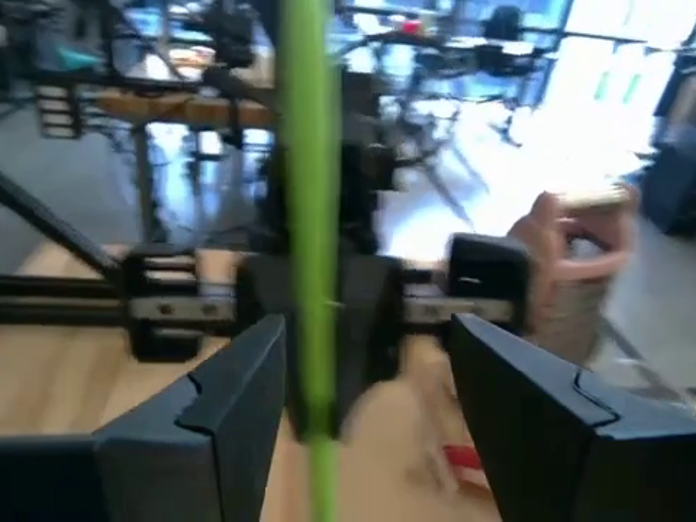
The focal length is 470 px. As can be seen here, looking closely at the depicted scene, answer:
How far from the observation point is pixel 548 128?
14.486ft

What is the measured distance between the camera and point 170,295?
0.215 metres

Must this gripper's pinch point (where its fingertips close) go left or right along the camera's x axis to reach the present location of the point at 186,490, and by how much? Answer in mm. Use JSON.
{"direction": "left", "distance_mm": 23}

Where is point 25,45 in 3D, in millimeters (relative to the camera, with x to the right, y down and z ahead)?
(-1004, -670, 1414)

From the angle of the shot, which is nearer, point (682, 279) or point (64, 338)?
point (64, 338)

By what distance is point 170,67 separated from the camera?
1.588 metres

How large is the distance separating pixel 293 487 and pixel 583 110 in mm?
4768

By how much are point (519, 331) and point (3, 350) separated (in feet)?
1.819

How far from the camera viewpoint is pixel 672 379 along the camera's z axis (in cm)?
190.7

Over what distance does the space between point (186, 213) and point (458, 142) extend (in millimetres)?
2509

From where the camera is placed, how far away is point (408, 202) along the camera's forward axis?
2.957m

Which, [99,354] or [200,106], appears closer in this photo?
[99,354]

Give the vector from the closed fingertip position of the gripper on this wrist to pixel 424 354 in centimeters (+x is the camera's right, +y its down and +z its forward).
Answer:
(8.7, 9.9, 48.3)

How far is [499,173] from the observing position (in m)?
3.575

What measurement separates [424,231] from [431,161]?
1139 mm

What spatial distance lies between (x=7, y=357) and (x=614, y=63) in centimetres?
486.9

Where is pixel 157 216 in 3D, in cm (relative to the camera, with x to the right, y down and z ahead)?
(-68.4, -15.9, 166.4)

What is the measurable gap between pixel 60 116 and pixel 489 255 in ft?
5.613

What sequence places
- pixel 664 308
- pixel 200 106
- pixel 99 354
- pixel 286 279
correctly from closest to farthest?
1. pixel 286 279
2. pixel 99 354
3. pixel 200 106
4. pixel 664 308

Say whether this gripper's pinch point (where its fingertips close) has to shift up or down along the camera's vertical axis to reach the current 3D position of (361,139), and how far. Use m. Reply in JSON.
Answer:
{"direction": "up", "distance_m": 0.071}

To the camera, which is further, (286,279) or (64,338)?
(64,338)

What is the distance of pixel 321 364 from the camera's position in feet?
0.449

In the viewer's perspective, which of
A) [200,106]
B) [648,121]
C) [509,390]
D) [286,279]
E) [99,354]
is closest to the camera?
[509,390]

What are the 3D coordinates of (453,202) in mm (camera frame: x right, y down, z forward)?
(664, -374, 3019)

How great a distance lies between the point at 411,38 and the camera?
3.777 meters

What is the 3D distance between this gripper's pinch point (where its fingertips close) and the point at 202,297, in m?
0.126

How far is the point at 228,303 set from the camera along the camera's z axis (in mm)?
212
